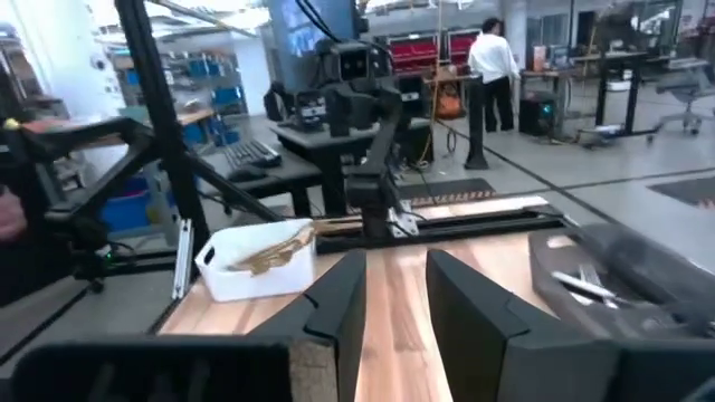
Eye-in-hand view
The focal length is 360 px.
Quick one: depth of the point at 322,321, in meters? Maybe 0.065 m.
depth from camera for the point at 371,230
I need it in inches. 29.3 in or so.
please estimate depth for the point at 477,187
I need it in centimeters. Approximately 329.7 cm.
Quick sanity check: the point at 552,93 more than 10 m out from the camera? no
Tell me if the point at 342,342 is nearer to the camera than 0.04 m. no
